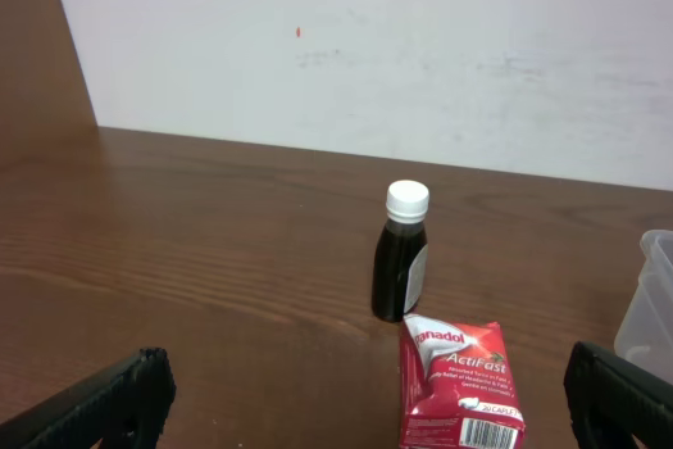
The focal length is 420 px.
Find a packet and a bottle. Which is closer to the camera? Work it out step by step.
Packet: pixel (460, 403), depth ≈ 23.7 cm
Bottle: pixel (400, 258), depth ≈ 31.1 cm
Comparison: 23.7 < 31.1
Closer to the camera: packet
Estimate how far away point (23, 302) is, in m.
0.342
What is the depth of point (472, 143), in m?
0.590
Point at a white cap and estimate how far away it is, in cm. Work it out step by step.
Position in the image: (409, 194)
Endpoints: (405, 222), (410, 181)
Span in pixels = sqrt((410 - 405)^2 + (222 - 181)^2) = 41 px
Physical span ≈ 3.0 cm
Distance = focal length * physical span / span in pixels = 420 * 3.0 / 41 = 30.7 cm
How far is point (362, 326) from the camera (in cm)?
33.5
